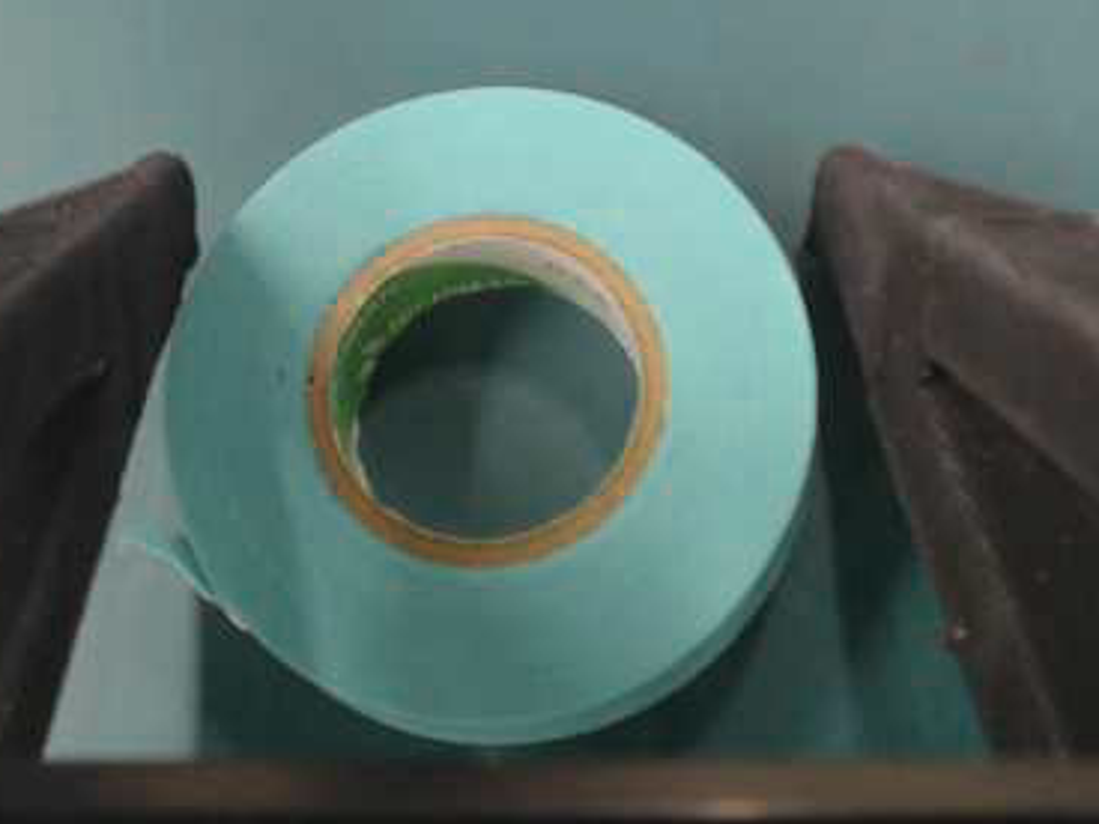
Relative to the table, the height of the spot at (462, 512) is 0.000 metres.
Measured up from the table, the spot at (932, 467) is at 0.019 metres.
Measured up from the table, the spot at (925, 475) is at 0.018 metres.
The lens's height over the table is 0.162 metres.
